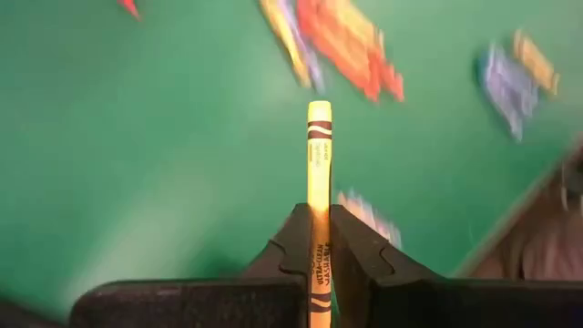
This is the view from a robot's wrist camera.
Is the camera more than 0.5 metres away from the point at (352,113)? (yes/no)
No

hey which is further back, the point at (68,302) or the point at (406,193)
The point at (406,193)

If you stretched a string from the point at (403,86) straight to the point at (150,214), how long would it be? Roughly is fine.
0.24 metres

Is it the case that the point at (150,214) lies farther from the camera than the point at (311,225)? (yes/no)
Yes

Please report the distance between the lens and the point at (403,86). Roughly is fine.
0.26 metres

